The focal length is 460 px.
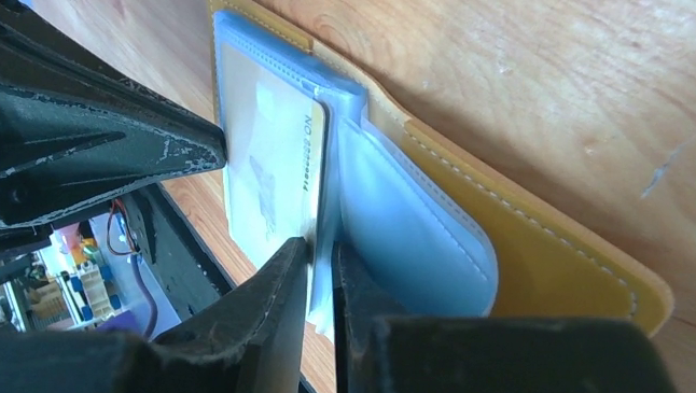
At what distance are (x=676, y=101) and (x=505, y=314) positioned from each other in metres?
0.053

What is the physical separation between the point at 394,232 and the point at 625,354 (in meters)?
0.084

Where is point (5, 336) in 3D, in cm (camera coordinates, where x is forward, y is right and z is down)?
(3.3, -2.5, 1.0)

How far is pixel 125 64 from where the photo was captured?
11.52 inches

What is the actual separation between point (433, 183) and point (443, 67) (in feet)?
0.086

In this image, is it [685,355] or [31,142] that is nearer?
[685,355]

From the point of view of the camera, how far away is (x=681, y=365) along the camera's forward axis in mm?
81

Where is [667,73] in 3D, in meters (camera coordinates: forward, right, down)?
(0.068, 0.047, -0.018)

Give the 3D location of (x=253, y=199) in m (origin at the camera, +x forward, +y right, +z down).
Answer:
(0.167, -0.034, 0.001)

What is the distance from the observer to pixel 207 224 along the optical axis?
0.880 feet

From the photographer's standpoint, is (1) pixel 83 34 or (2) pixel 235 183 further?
(1) pixel 83 34

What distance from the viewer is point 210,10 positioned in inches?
6.72

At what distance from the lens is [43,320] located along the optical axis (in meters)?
4.337

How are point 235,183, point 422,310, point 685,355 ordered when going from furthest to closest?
point 235,183, point 422,310, point 685,355

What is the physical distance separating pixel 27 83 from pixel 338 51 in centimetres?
9.2

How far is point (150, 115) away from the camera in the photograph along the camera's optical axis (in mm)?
153

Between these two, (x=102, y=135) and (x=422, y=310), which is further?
(x=102, y=135)

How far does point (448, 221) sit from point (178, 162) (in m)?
0.109

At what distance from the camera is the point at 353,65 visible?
0.394ft

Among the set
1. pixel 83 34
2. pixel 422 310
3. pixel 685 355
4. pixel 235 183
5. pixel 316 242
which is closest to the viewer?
pixel 685 355

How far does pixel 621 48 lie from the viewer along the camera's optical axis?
71mm

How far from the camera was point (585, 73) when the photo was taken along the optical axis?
0.077 m

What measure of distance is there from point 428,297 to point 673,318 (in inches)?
1.92
